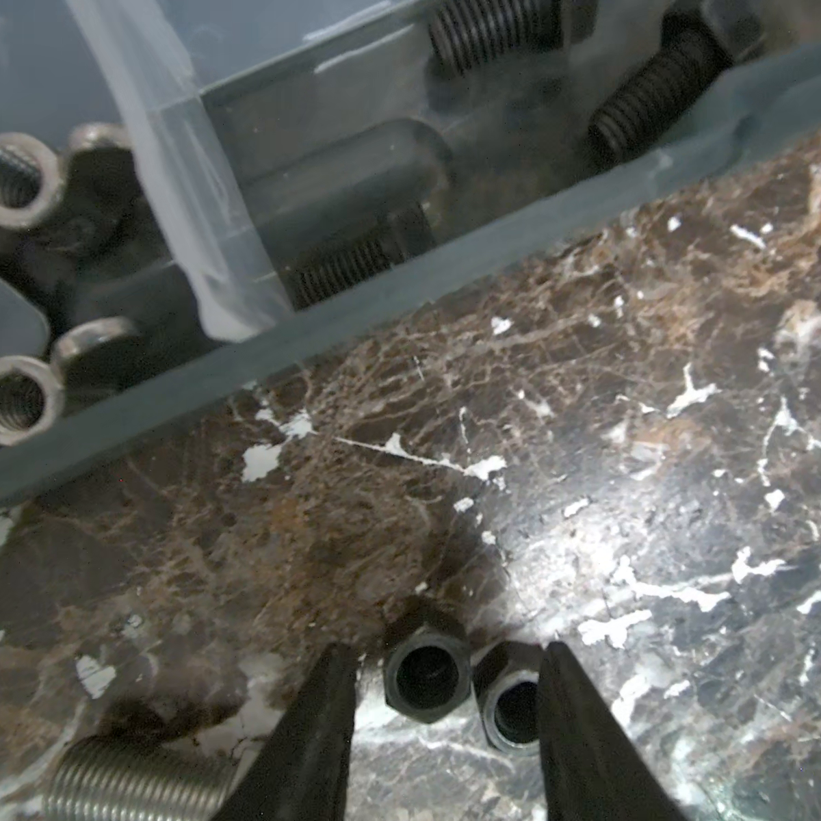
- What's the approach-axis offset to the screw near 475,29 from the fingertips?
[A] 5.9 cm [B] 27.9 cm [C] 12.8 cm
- [A]
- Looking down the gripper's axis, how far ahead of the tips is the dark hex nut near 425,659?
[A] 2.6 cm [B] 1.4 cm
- [B]
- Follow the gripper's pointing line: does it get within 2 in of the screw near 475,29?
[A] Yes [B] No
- [B]
